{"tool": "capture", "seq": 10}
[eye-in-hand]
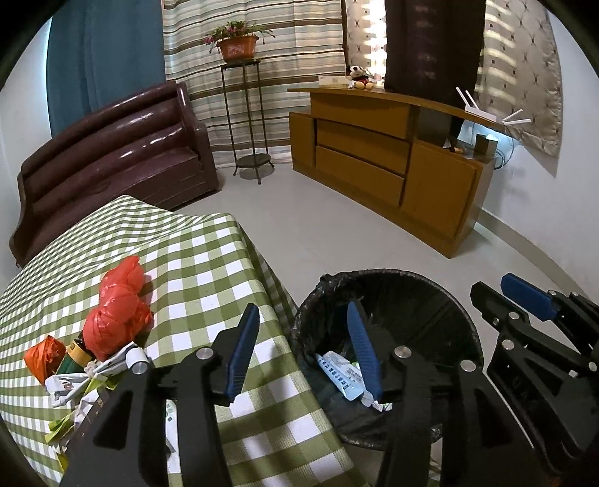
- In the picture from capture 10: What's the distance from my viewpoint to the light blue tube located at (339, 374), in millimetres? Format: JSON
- {"estimate_mm": 264}
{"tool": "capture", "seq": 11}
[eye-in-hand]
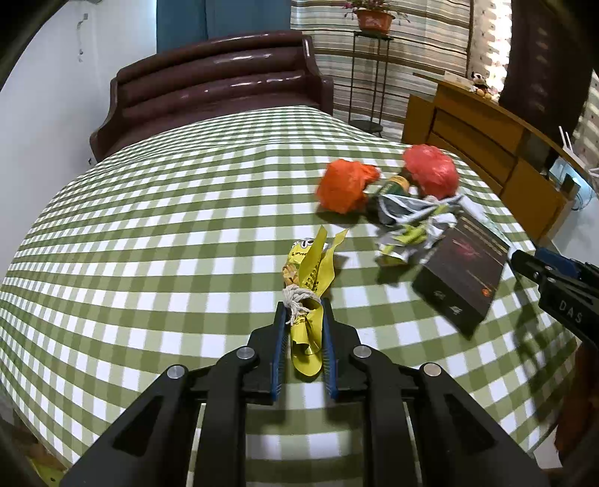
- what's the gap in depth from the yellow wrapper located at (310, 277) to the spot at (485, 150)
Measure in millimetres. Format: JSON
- {"estimate_mm": 749}
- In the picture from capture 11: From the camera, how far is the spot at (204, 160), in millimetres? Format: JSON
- {"estimate_mm": 262}
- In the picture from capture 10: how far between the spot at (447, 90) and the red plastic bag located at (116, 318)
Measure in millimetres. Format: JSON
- {"estimate_mm": 1537}
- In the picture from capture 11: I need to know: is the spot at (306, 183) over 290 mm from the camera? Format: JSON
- {"estimate": false}
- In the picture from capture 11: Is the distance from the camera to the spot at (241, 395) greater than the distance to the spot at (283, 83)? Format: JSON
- {"estimate": false}
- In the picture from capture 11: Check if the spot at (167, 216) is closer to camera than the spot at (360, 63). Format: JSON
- {"estimate": true}
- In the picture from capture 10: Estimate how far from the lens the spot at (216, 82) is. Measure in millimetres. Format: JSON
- {"estimate_mm": 1475}
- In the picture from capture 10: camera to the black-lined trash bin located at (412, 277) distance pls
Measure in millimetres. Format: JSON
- {"estimate_mm": 281}
